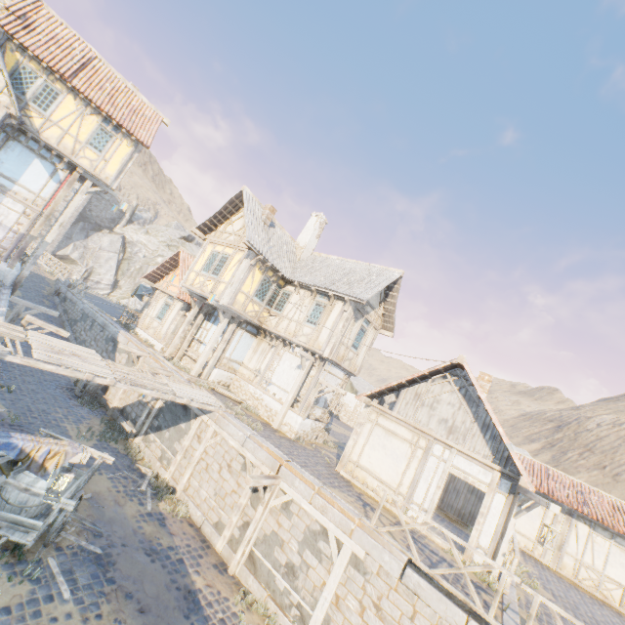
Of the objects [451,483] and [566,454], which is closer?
[451,483]

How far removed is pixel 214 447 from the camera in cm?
1176

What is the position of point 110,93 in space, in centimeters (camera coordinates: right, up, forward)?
(-1099, 1195, 1703)

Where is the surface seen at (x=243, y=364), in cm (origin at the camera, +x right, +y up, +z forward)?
(-388, -295, 1762)

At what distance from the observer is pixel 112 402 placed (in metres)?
15.9

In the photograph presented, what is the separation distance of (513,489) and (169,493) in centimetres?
1179

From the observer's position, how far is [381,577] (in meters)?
7.74

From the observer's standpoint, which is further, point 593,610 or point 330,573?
point 593,610

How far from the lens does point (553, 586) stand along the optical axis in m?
12.2

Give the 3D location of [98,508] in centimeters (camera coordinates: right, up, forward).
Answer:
(-631, -577, 920)

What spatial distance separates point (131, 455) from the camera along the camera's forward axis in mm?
12703

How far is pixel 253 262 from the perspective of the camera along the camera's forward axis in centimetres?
1547

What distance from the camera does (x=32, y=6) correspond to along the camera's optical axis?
14812 mm

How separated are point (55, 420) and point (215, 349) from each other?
7131 millimetres

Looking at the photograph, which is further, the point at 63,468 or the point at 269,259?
the point at 269,259

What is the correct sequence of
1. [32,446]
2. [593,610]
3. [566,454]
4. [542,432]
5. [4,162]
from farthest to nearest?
1. [542,432]
2. [566,454]
3. [4,162]
4. [593,610]
5. [32,446]

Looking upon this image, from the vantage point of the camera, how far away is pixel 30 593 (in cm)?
619

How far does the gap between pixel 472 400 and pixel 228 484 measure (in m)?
9.17

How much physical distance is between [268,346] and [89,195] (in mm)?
44573

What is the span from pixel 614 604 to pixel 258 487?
1732 centimetres

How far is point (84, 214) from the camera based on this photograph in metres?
47.6

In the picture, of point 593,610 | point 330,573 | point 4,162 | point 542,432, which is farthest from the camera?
point 542,432

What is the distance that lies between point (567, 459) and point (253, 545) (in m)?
59.9
